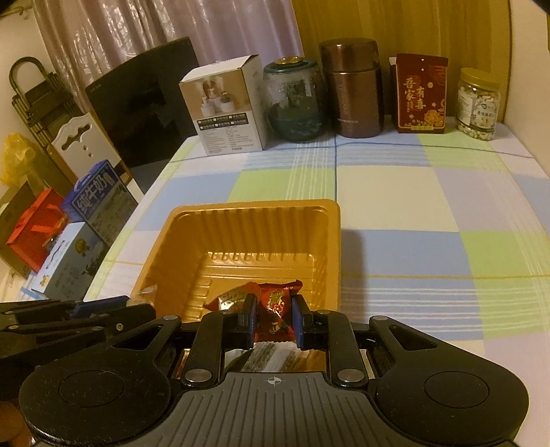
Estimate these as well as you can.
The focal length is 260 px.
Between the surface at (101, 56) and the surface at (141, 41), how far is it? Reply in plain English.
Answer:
It's about 36.0 cm.
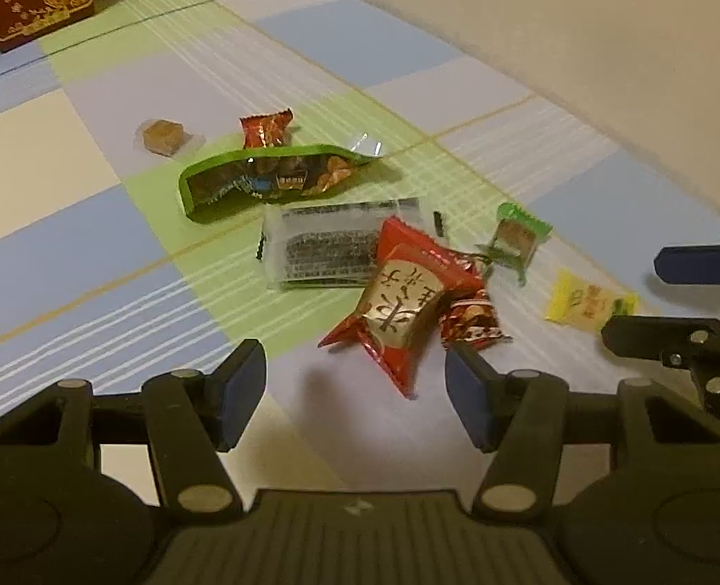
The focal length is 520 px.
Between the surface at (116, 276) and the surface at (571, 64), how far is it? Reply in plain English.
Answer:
It's about 33.4 cm.
